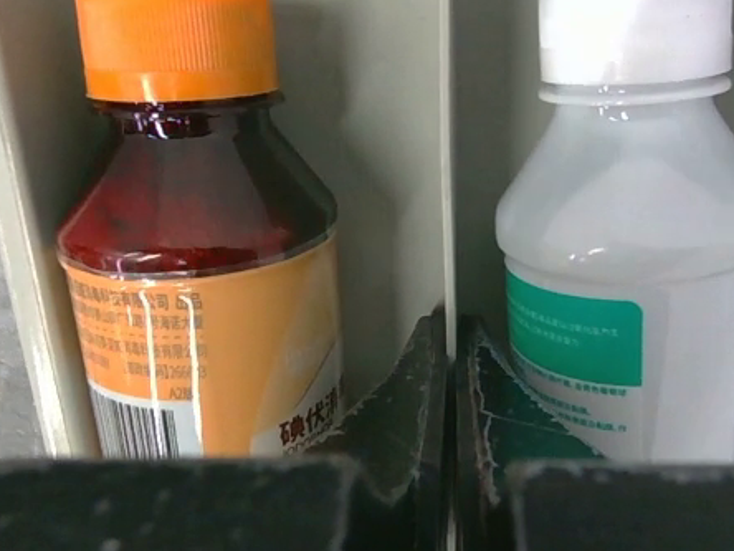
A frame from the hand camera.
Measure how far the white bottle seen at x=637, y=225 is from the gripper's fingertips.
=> 53 mm.
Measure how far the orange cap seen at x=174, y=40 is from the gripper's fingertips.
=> 77 mm.
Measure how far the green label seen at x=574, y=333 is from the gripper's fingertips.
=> 38 mm.
